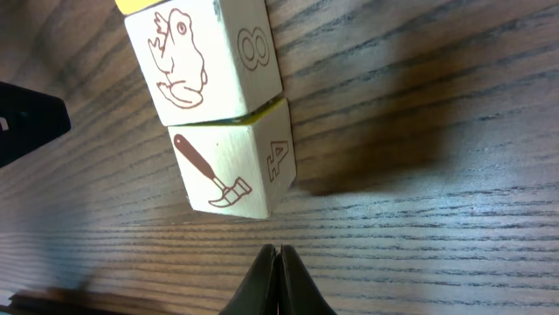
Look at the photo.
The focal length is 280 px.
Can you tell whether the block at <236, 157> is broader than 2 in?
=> Nope.
